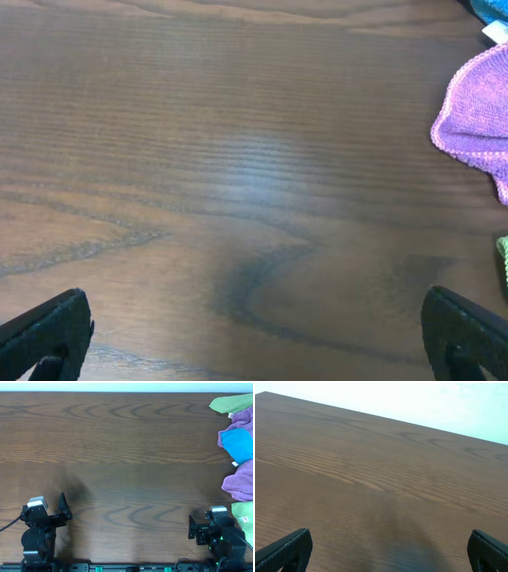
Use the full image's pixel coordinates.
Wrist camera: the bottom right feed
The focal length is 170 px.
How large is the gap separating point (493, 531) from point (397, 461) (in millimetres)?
238

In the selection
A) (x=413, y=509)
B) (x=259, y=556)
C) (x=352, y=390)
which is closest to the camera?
(x=259, y=556)

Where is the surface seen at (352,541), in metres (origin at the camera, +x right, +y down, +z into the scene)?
(-0.042, 0.092, 0.247)

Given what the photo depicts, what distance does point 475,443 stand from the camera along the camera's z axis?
54.4 centimetres

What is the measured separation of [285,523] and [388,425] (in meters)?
0.413

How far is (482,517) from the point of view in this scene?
0.309 m

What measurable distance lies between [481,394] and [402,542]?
0.524 meters

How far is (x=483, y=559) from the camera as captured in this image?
7.9 cm

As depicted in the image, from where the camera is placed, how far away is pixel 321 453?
397 millimetres

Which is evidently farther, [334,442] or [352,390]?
[352,390]

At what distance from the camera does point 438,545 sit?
0.256 meters

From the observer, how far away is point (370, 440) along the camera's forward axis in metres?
0.471

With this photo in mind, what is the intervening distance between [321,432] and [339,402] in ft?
0.729

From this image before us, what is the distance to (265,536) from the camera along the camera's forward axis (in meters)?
0.238

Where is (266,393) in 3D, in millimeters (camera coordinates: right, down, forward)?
(-409, -300, 623)

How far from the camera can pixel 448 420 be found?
0.583 m

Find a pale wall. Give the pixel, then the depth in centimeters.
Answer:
(456,404), 54.8 centimeters

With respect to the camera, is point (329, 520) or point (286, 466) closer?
point (329, 520)
